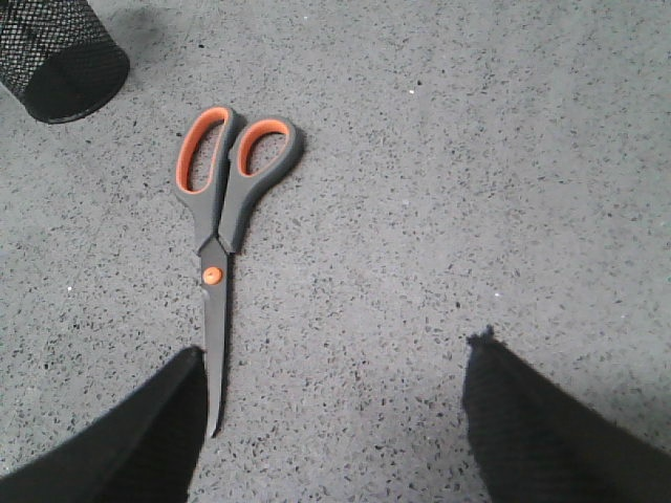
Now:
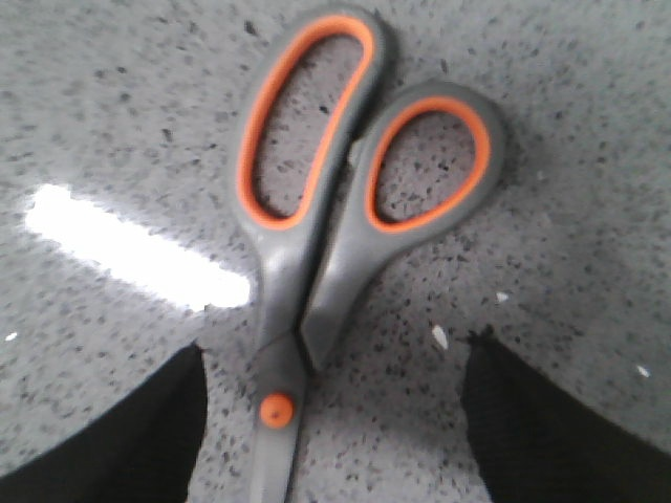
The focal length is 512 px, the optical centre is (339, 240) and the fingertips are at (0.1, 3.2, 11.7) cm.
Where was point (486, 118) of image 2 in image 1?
[289, 124]
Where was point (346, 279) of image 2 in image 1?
[236, 202]
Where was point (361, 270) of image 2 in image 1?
[242, 196]
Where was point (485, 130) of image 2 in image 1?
[289, 127]
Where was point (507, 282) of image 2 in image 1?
[323, 188]
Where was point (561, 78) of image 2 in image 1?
[322, 106]
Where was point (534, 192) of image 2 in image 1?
[324, 149]
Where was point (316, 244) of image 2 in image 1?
[218, 193]
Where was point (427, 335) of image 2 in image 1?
[289, 224]
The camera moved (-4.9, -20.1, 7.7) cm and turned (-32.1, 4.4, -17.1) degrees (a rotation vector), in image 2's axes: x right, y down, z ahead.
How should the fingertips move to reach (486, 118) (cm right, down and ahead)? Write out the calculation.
Match in image 1: (289, 124)
Lens distortion: small
Corrected for the turn = (289, 124) rotated by (32.1, -4.4, 17.1) degrees = (327, -291)
Disparity in y = -291 - 118 = -409 px
Pixels from centre = -291 - 240 = -531 px
Depth = (focal length · move down - pixels from centre · move ahead) / disparity = (512 · (-20.1) - (-531) · 7.7) / (-409) = (-10291.2 - (-4088.7)) / (-409) = -6202.5 / (-409) = 15.2 cm
Right of the camera = (x - centre x) · depth / focal length = (486 - 339) · 15.2 / 512 = 4.4 cm
Down from the camera = (y - centre y) · depth / focal length = (118 - 240) · 15.2 / 512 = -3.6 cm
Offset = (right, down, depth) - fingertips = (4.4, -3.6, 15.2) - (0.1, 3.2, 11.7) = (4.3, -6.8, 3.5) cm
If I closed now, would that point be between the fingertips? no
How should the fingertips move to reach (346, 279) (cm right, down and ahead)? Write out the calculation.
Match in image 1: (236, 202)
Lens distortion: small
Corrected for the turn = (236, 202) rotated by (32.1, -4.4, 17.1) degrees = (233, -185)
Disparity in y = -185 - 279 = -464 px
Pixels from centre = -185 - 240 = -425 px
Depth = (focal length · move down - pixels from centre · move ahead) / disparity = (512 · (-20.1) - (-425) · 7.7) / (-464) = (-10291.2 - (-3272.5)) / (-464) = -7018.7 / (-464) = 15.1 cm
Right of the camera = (x - centre x) · depth / focal length = (346 - 339) · 15.1 / 512 = 0.2 cm
Down from the camera = (y - centre y) · depth / focal length = (279 - 240) · 15.1 / 512 = 1.2 cm
Offset = (right, down, depth) - fingertips = (0.2, 1.2, 15.1) - (0.1, 3.2, 11.7) = (0.1, -2.0, 3.4) cm
If I closed now, would that point be between the fingertips? no
